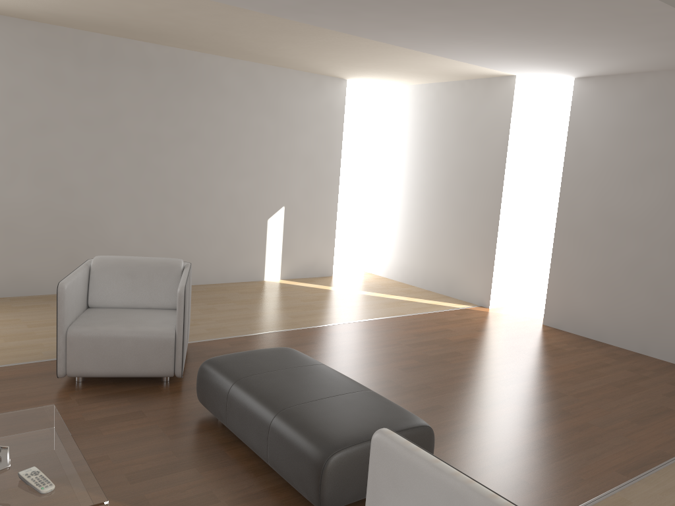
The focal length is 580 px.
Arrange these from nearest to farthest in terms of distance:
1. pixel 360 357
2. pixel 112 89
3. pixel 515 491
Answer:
pixel 515 491, pixel 360 357, pixel 112 89

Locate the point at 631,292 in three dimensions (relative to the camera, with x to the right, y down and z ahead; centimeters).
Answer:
(270, 36, 537)

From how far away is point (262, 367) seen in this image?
10.6 feet

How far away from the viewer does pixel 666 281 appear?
5.13 meters

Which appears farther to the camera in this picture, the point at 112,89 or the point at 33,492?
the point at 112,89

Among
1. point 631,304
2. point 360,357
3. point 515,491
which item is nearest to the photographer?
point 515,491

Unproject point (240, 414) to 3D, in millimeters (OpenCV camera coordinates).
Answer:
(-488, 809, 2936)

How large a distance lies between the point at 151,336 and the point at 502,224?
14.1ft

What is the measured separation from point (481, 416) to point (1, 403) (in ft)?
9.34

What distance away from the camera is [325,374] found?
10.5ft

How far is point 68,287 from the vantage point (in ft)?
11.8

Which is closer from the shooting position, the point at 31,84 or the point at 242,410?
the point at 242,410

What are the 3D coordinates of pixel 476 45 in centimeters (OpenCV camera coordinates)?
(110, -165, 464)

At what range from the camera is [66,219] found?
19.1 ft

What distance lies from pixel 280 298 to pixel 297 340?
152 centimetres

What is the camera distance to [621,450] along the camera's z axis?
333 centimetres

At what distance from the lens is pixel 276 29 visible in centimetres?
500

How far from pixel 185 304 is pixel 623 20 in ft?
10.7

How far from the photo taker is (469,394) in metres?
4.02

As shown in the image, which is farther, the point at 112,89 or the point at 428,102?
the point at 428,102

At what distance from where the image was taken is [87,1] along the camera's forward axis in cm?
451

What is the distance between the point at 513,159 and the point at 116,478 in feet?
17.3

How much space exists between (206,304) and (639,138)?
439cm
